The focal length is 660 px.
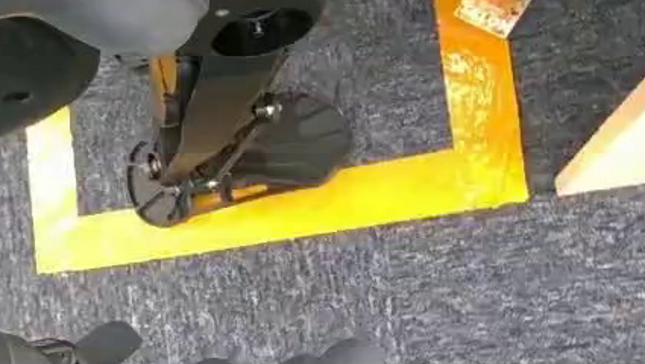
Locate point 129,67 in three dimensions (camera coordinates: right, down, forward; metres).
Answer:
(-0.216, -0.129, 0.718)

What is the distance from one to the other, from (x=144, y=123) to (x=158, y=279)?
171 mm

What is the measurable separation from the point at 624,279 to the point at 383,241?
0.658 feet

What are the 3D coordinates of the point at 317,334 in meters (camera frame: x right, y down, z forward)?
(-0.006, 0.147, 0.637)

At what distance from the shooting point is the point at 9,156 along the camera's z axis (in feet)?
2.386

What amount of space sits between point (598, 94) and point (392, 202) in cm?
19.8

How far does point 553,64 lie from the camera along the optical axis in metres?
0.631

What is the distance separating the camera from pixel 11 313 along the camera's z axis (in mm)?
701

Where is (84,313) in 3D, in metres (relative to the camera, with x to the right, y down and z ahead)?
(-0.261, 0.144, 0.685)

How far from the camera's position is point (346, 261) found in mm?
641

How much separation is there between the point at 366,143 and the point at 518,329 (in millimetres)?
216

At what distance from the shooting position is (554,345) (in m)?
0.598

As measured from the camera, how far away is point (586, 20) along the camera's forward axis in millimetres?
631

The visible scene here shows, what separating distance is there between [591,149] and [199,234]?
37.5 centimetres

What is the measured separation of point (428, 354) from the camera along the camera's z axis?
2.018 ft

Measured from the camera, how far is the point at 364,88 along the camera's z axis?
2.167 ft

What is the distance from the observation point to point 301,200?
65.6 cm

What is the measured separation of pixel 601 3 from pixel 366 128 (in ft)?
0.749
